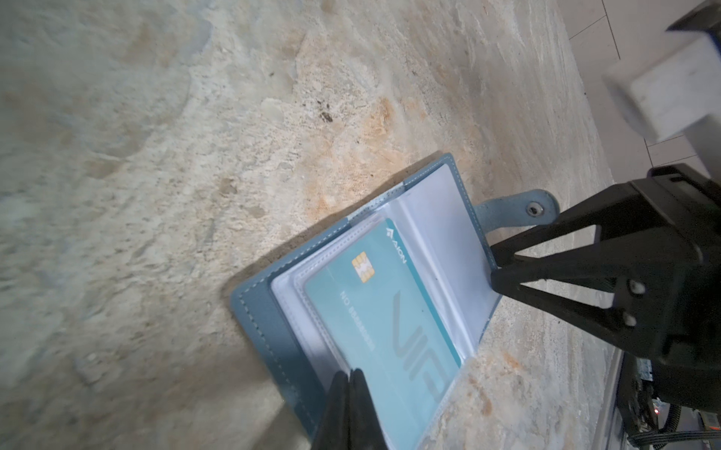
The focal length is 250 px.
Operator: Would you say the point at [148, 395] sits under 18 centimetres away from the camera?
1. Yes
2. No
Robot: 1.
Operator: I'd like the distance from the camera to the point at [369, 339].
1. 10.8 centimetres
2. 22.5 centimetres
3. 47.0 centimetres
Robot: 1.
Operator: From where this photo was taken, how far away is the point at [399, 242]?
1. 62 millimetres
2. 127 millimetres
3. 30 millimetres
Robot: 2.
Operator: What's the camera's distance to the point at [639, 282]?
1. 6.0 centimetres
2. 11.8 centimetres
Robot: 2.
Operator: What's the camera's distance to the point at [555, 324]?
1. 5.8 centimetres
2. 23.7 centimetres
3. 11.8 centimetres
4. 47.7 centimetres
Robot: 2.
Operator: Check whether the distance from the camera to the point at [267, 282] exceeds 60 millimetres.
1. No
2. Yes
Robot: 2.
